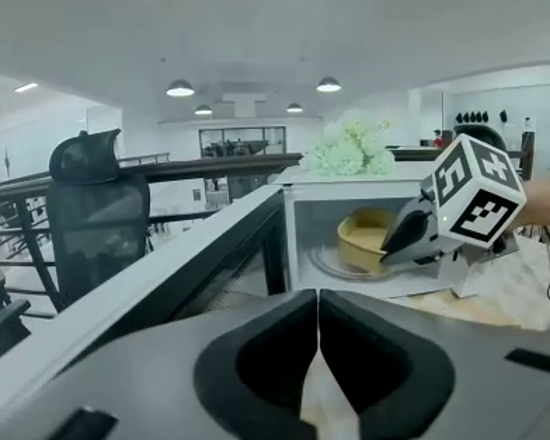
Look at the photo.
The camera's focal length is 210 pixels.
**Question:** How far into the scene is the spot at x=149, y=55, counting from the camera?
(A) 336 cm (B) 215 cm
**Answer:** A

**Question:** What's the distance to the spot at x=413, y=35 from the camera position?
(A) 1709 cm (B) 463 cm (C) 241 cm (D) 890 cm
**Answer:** C

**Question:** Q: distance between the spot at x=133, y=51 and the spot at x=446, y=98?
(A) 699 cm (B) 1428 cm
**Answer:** A

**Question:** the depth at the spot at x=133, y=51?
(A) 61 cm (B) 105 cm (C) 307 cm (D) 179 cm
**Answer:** C

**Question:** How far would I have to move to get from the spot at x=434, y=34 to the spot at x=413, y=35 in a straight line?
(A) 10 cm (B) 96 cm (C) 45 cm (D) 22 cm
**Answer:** C

